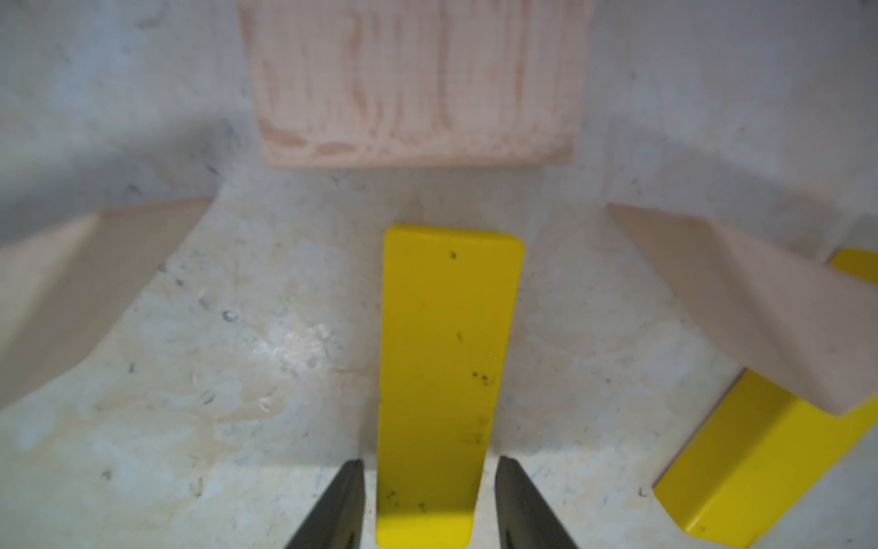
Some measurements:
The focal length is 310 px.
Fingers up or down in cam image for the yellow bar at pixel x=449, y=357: up
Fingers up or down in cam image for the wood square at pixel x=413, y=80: up
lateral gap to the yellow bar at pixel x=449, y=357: 3 mm to the right
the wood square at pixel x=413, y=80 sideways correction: 4 mm to the left
